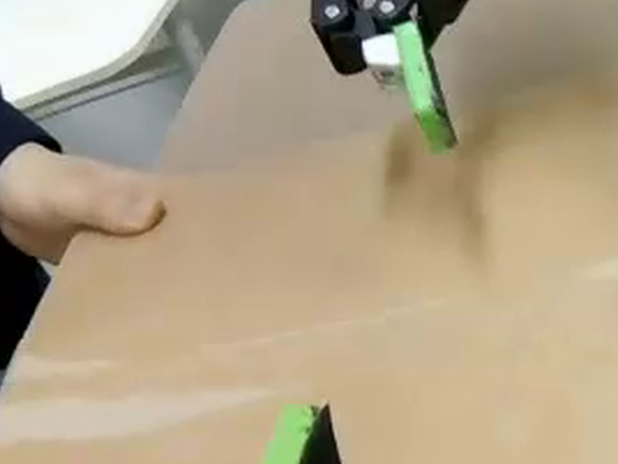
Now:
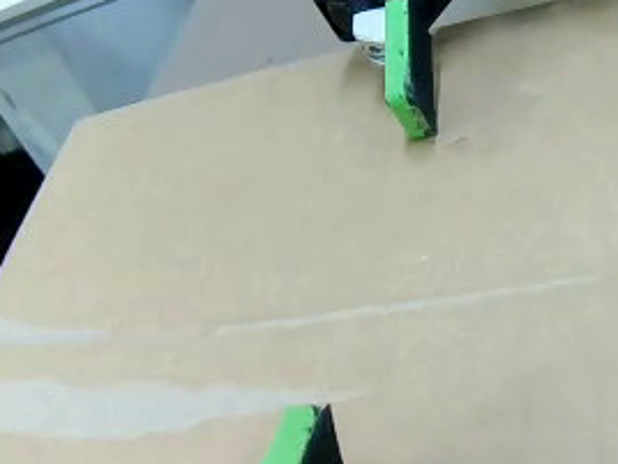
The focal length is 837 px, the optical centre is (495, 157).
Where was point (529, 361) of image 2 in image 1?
[434, 358]
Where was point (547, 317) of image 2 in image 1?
[450, 330]
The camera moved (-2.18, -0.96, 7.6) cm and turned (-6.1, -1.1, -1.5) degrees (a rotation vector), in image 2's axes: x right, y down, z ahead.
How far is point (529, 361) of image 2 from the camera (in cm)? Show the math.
Same point in image 1: (434, 358)
Lens distortion: small
Without the rotation = (434, 358) rotated by (6.1, 1.1, 1.5) degrees = (447, 264)
Shift in y = 264 - 361 = -97 px
Pixels from centre = 264 - 157 = 107 px
Depth = (focal length * move down - pixels from centre * move ahead) / shift = (837 * (-0.96) - 107 * 7.6) / (-97) = (-803.52 - 813.2) / (-97) = -1616.72 / (-97) = 16.7 cm
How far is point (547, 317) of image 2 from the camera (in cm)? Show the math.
Same point in image 1: (450, 330)
Lens distortion: small
Without the rotation = (450, 330) rotated by (6.1, 1.1, 1.5) degrees = (463, 238)
Shift in x = 463 - 547 = -84 px
Pixels from centre = 463 - 495 = -32 px
Depth = (focal length * move right - pixels from centre * move ahead) / shift = (837 * (-2.18) - (-32) * 7.6) / (-84) = (-1824.66 - (-243.2)) / (-84) = -1581.46 / (-84) = 18.8 cm
